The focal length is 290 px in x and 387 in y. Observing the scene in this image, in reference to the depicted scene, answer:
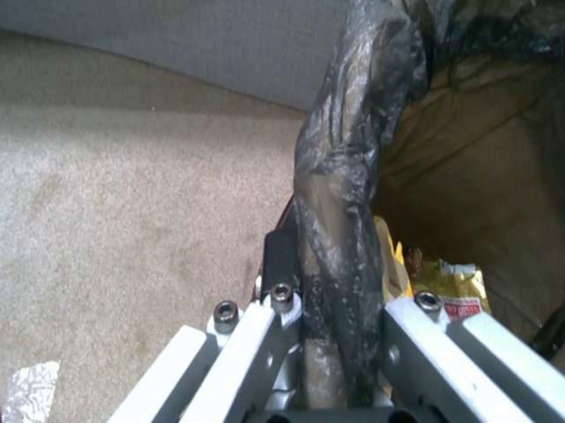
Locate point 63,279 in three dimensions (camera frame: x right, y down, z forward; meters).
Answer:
(-0.290, 0.063, 0.378)

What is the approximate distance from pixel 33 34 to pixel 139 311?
0.483m

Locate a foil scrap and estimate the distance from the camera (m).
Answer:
[29,390], 0.325 m

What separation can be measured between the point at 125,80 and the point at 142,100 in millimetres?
53

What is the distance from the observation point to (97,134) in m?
0.477

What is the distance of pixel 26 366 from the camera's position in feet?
1.094

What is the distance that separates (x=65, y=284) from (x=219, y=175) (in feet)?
0.797

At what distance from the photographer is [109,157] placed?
0.464 m

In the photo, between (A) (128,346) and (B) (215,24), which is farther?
(B) (215,24)

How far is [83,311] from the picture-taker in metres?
0.367

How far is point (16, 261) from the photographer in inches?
14.85

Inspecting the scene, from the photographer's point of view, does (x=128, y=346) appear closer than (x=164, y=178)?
Yes

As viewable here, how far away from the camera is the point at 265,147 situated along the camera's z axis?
52.4 centimetres

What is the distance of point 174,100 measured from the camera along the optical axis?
1.760 ft

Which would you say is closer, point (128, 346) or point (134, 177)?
point (128, 346)

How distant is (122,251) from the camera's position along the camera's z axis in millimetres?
406

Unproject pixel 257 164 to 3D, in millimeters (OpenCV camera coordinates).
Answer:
(-41, -68, 505)

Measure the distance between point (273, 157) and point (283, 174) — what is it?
32 mm
